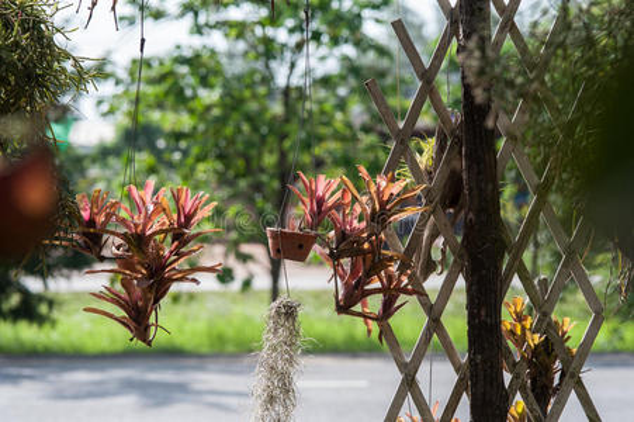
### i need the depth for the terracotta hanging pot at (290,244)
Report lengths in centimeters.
318.6 centimeters

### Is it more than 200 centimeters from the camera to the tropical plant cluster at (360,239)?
Yes

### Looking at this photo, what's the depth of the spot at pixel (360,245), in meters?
3.072 meters

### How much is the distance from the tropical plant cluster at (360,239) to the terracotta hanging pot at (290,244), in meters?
0.231 meters

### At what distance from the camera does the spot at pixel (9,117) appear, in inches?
115.0 inches

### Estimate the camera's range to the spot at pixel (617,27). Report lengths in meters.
2.307 meters

